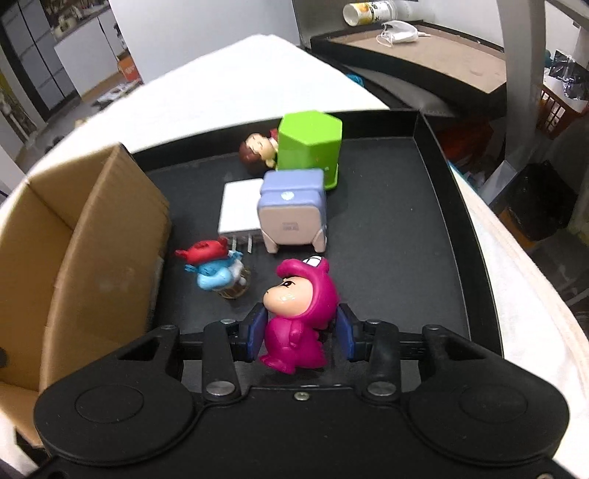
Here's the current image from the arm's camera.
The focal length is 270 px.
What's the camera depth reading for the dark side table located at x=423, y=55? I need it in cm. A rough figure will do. 40 centimeters
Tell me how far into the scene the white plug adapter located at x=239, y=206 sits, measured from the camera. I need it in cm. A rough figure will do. 20 centimeters
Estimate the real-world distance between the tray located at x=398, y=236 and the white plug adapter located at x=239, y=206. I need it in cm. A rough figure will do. 12 centimeters
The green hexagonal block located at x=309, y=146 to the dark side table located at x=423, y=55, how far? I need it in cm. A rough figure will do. 44 centimeters
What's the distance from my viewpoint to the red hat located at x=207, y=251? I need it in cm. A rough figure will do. 15 centimeters
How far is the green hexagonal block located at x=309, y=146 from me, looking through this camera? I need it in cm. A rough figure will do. 18 centimeters
